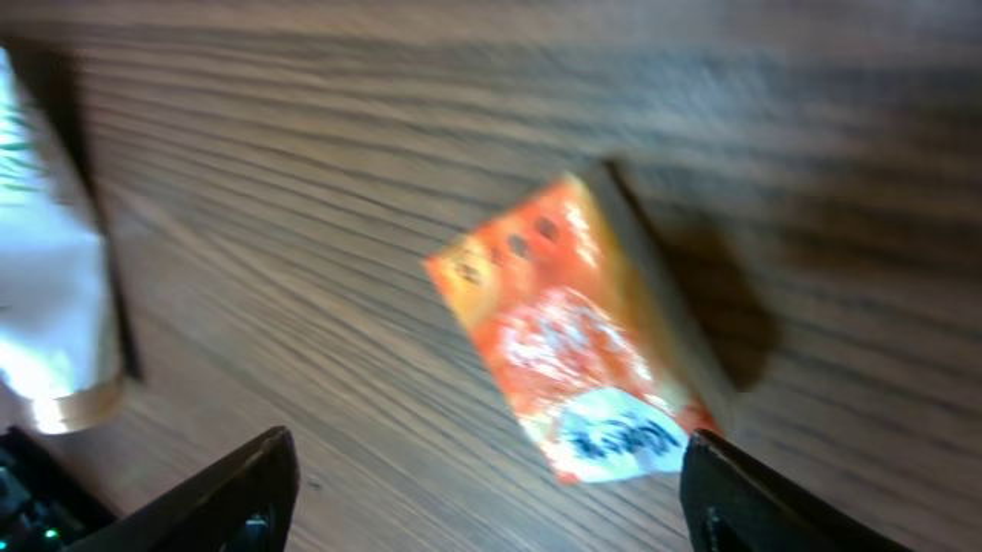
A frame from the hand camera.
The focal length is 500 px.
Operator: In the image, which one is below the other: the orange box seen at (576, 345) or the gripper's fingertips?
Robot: the gripper's fingertips
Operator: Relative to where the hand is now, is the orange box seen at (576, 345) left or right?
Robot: right
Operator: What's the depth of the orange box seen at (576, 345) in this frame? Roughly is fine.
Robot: 114 millimeters
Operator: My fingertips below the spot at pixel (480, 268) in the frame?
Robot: yes
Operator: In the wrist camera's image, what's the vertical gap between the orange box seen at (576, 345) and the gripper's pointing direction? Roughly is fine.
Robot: up: 9 millimeters
